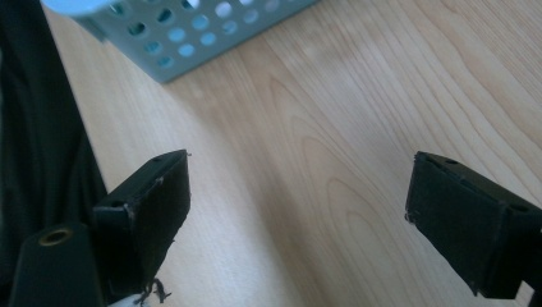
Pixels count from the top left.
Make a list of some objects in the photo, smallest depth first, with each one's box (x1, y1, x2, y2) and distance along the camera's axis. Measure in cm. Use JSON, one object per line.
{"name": "light blue plastic basket", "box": [43, 0, 317, 82], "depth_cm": 15.3}
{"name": "black cloth", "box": [0, 0, 106, 306], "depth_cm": 21.9}

